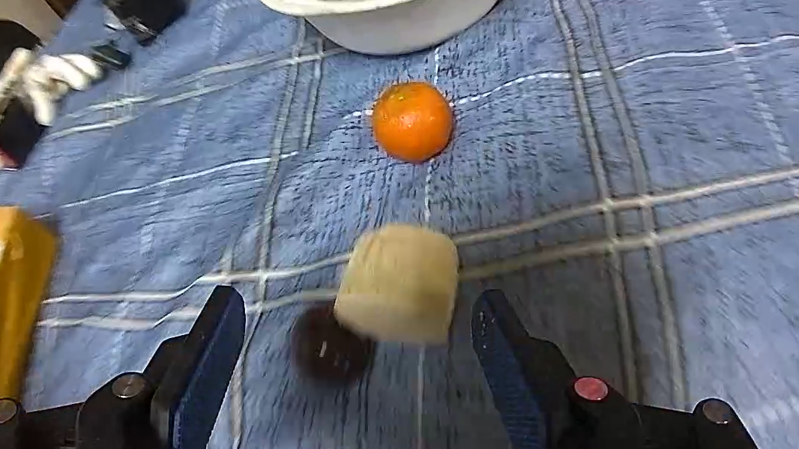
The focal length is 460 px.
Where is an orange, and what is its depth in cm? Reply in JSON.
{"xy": [413, 121], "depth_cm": 17.9}
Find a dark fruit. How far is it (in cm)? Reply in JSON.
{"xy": [329, 355], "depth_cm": 14.2}
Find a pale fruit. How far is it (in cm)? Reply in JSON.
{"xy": [399, 284], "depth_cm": 13.5}
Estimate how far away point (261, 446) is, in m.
0.145
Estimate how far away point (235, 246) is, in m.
0.201
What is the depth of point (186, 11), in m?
0.360
